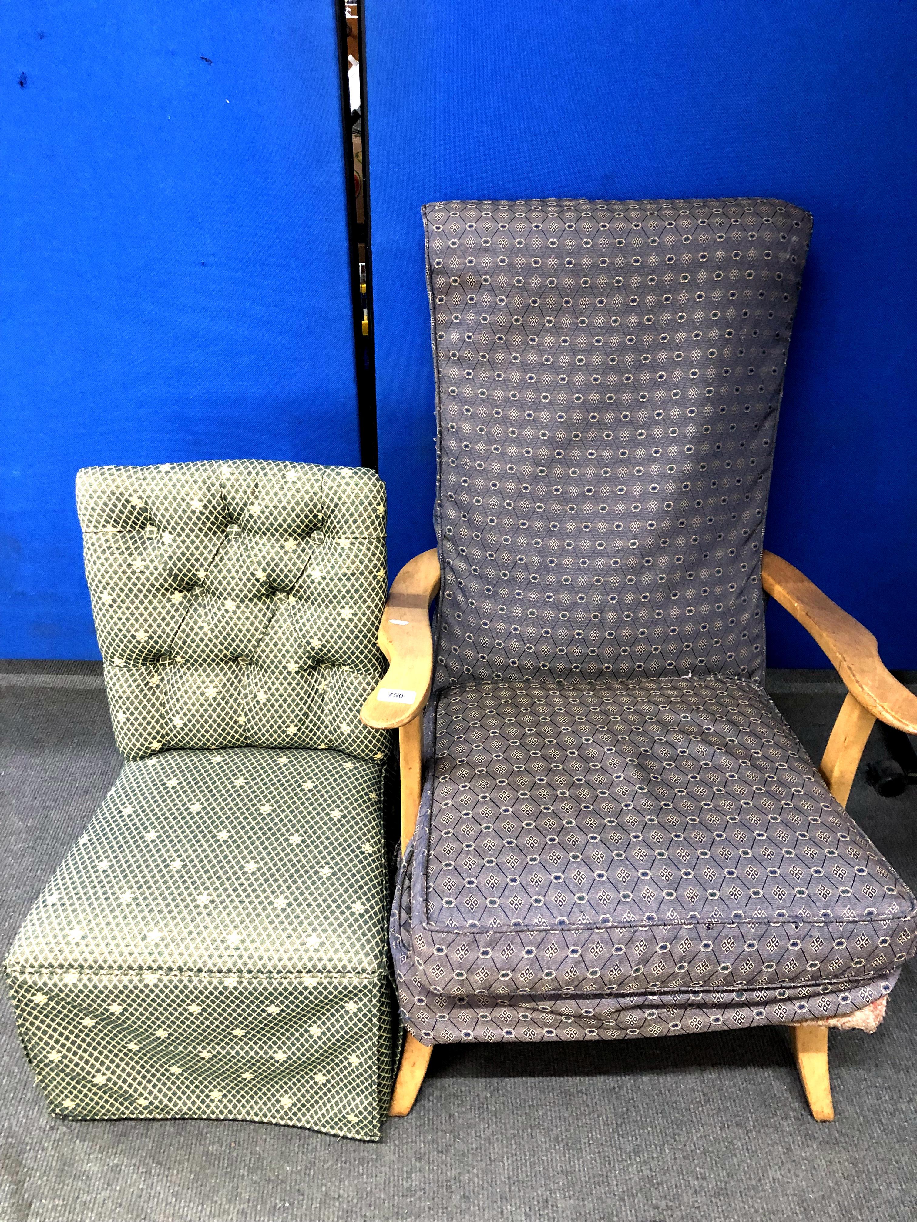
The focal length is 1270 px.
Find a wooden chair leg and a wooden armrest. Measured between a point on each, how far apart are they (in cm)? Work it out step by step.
Wooden chair leg: at (813, 1067), depth ≈ 151.4 cm
Wooden armrest: at (406, 645), depth ≈ 150.8 cm
Difference in the image plane ≈ 69.9 cm
Depth difference = 151.4 − 150.8 = 0.6 cm
Distance = √(difference in the image plane² + depth difference²) = √(69.9² + 0.6²) = 69.9 cm
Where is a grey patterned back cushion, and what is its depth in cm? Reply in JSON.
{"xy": [606, 430], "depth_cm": 164.6}
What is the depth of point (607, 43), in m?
1.601
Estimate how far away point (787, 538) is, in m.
1.979
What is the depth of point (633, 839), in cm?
140.3
